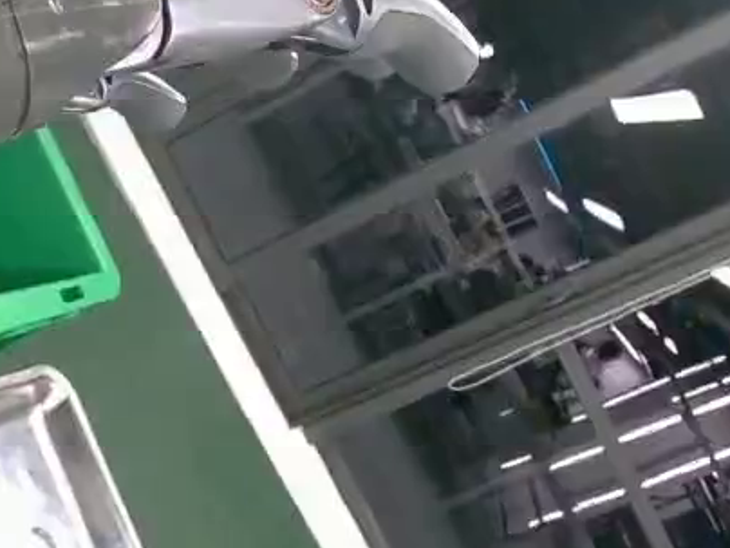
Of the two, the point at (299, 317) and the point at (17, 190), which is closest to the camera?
The point at (17, 190)
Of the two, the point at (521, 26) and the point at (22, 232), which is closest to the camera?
The point at (22, 232)
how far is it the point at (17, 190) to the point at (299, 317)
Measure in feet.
7.7 feet
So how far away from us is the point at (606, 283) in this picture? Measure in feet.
8.4 feet
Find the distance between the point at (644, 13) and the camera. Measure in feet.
8.1 feet
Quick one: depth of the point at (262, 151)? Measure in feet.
8.6 feet
